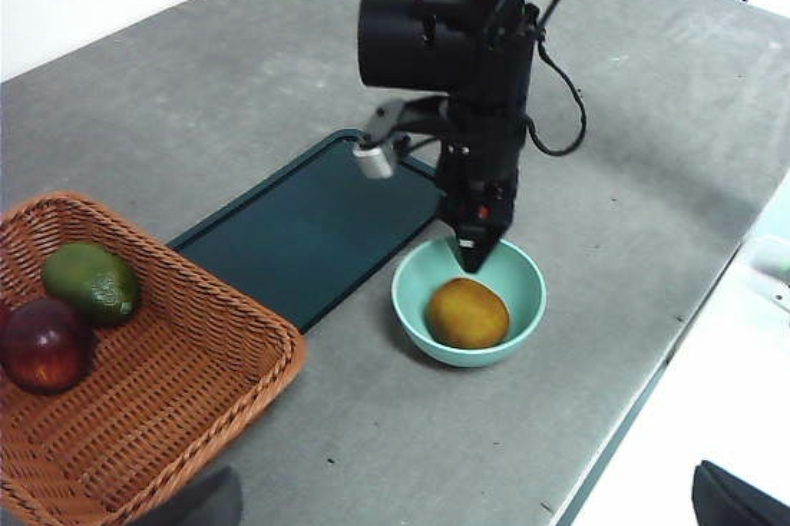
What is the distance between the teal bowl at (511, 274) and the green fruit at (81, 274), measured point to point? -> Taking depth into account, the teal bowl at (511, 274) and the green fruit at (81, 274) are 13.0 inches apart.
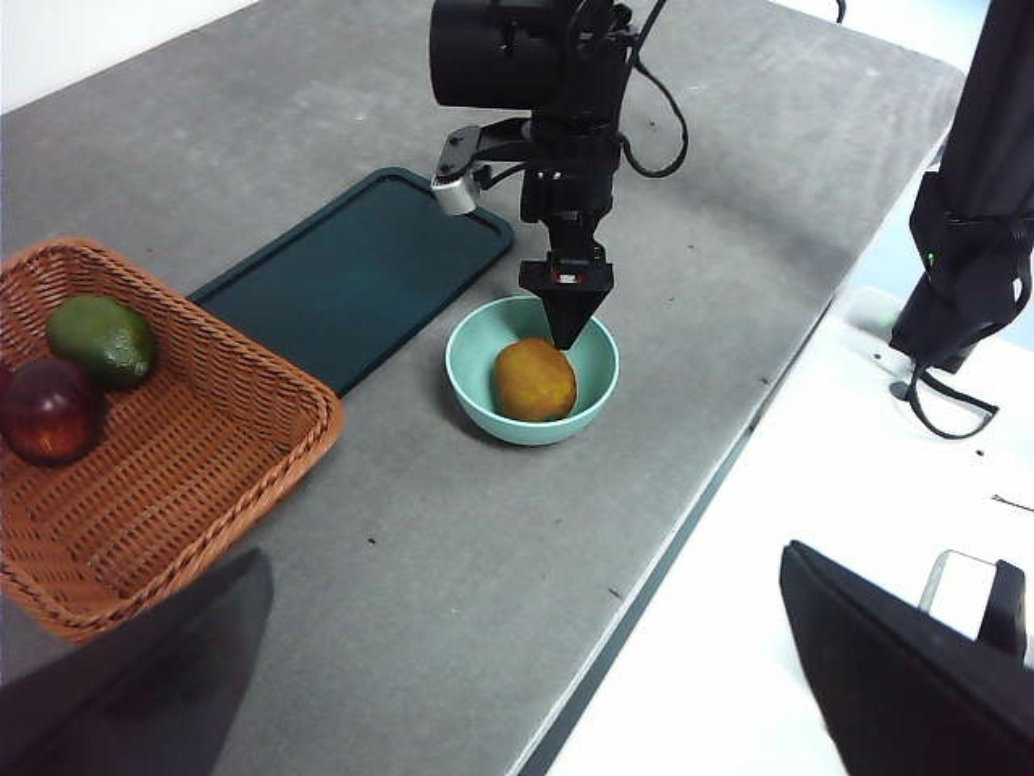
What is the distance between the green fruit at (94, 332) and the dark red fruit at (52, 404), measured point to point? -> Taking depth into account, the green fruit at (94, 332) and the dark red fruit at (52, 404) are 2.4 inches apart.
